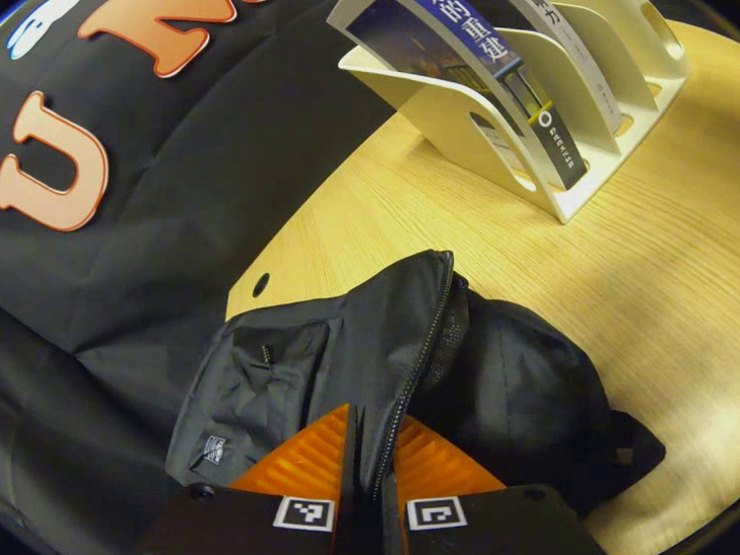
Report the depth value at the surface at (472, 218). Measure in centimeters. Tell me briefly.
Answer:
Looking through the camera, the surface at (472, 218) is about 31.1cm away.
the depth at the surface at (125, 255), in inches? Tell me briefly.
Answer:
Looking through the camera, the surface at (125, 255) is about 23.5in away.
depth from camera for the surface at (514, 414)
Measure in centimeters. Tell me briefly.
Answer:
Relative to the camera, the surface at (514, 414) sits at a depth of 15.0cm.
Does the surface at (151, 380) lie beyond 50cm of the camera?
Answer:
Yep.
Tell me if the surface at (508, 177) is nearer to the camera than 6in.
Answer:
Nope.
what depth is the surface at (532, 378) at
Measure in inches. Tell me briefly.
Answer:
Measured from the camera, the surface at (532, 378) is 6.2in away.
